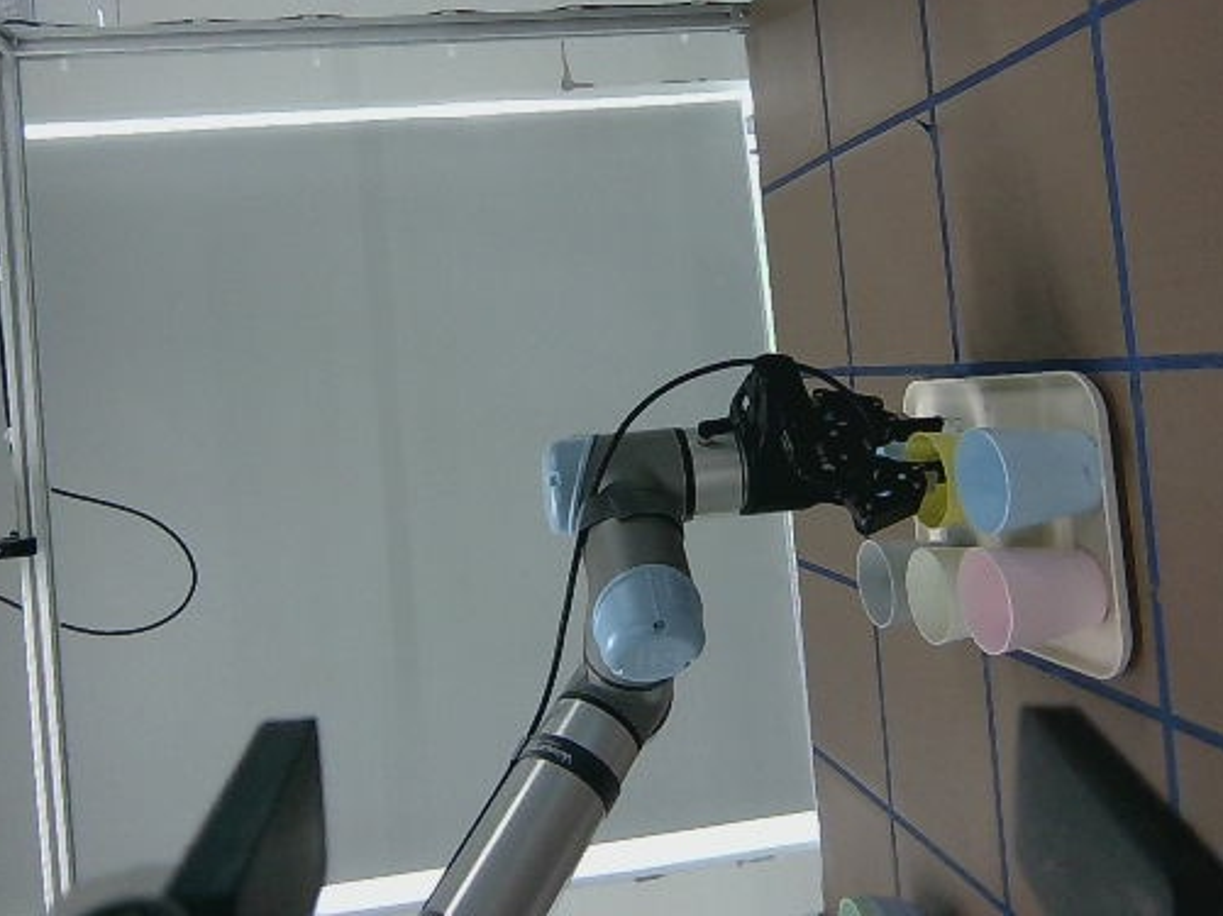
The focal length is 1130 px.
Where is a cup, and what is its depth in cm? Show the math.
Position in the image: (1021, 597)
Endpoints: (961, 604), (1109, 592)
Apparent size = √((1109 − 961)² + (604 − 592)²) = 148 px
Real size ≈ 10.2 cm
Depth = focal length × real size ÷ apparent size = 1130 × 10.2 ÷ 148 = 77.9 cm
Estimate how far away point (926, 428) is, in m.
0.95
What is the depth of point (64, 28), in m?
1.31
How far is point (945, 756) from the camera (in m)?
1.10
